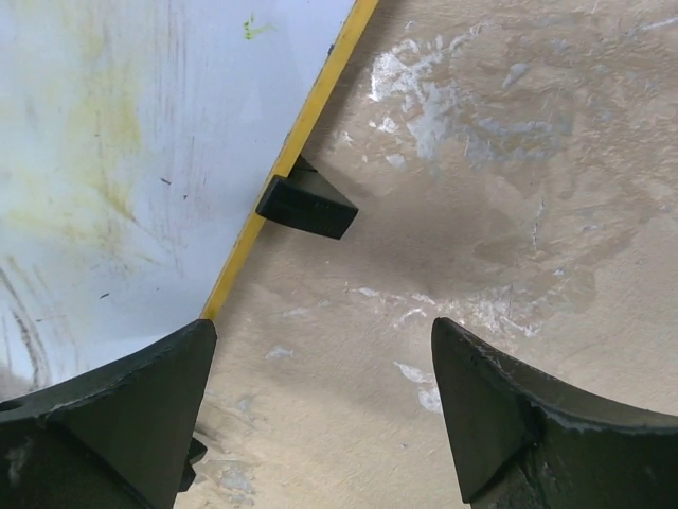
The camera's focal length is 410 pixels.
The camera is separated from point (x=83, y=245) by 11.9 centimetres.
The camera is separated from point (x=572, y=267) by 15.1 centimetres.
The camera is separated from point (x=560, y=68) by 12.9 centimetres.
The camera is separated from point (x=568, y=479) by 6.2 centimetres.
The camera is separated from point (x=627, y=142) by 13.4 centimetres.
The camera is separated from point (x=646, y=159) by 13.4 centimetres.
